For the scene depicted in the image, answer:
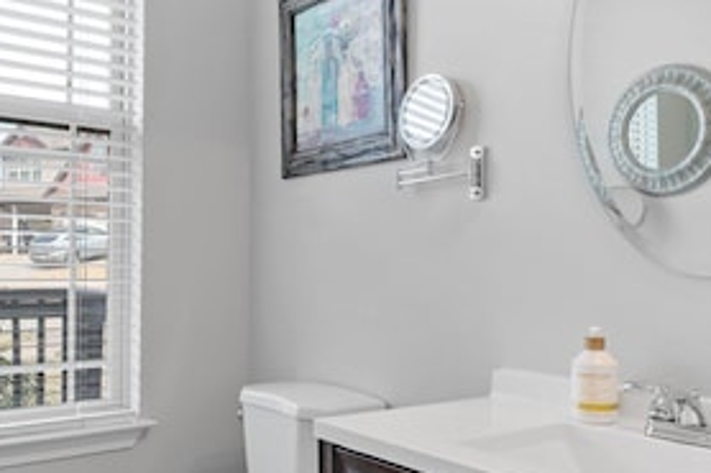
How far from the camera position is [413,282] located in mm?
1851

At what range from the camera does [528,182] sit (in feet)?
5.18

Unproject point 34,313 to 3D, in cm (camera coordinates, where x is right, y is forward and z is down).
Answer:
(-91, 211, 22)

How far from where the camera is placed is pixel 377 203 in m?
1.96

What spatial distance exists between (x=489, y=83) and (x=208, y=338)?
124 centimetres

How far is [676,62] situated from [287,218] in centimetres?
127

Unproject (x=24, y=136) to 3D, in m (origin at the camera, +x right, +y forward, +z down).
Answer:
(-0.93, 2.10, -0.28)

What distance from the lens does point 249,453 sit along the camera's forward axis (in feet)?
6.68

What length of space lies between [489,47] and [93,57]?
1.20 m

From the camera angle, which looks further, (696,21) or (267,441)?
(267,441)

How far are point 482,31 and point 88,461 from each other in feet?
5.25

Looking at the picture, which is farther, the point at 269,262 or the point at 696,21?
the point at 269,262

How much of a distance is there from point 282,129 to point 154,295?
0.64m

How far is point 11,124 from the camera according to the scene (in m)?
2.09

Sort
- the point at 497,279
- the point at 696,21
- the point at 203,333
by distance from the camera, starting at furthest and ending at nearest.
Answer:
the point at 203,333, the point at 497,279, the point at 696,21

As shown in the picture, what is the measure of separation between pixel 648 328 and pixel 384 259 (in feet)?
2.45

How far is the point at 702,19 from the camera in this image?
1292 mm

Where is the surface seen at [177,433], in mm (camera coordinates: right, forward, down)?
(-552, 2310, 615)

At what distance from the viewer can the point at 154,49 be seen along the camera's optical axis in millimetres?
2289

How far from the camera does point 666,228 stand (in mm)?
1334

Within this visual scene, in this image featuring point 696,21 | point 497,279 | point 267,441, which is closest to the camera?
point 696,21

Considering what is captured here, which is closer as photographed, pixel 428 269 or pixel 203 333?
pixel 428 269

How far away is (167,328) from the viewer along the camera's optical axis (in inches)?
90.5
